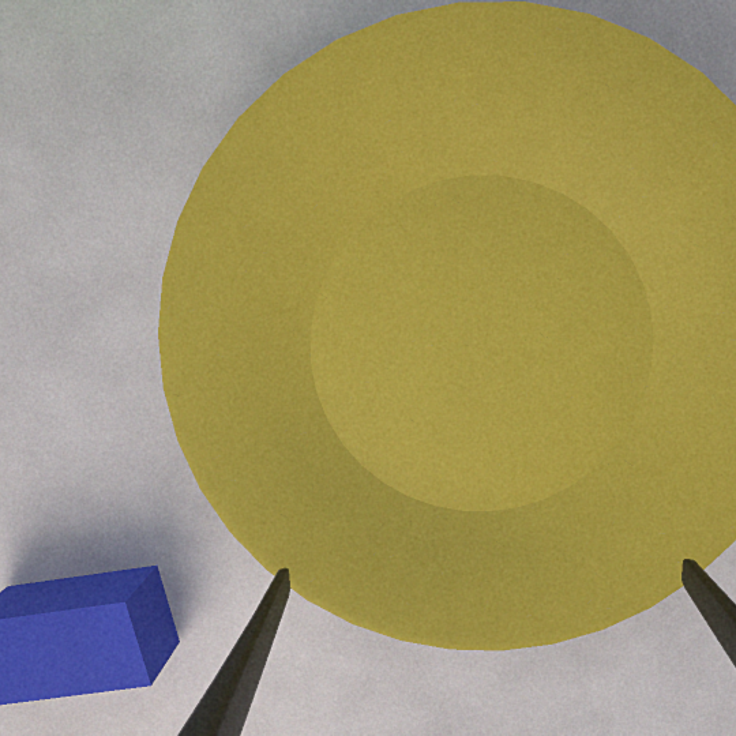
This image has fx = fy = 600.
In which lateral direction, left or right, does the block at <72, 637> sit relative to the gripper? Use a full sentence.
Relative to the gripper, the block at <72, 637> is on the left.
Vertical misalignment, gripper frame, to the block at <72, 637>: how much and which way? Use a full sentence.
In the end effector frame, the vertical misalignment between the approach axis and the block at <72, 637> is 2.6 in down.
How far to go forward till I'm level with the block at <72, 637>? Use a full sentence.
The axial distance from the jaws to the block at <72, 637> is 2.4 in.
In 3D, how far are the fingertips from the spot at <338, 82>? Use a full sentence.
The separation between the fingertips and the spot at <338, 82> measures 5.5 in.
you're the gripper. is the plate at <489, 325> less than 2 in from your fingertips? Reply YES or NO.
NO
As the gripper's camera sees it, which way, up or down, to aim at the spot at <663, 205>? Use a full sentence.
To face the spot at <663, 205> head-on, the arm should shift in its camera frame up.
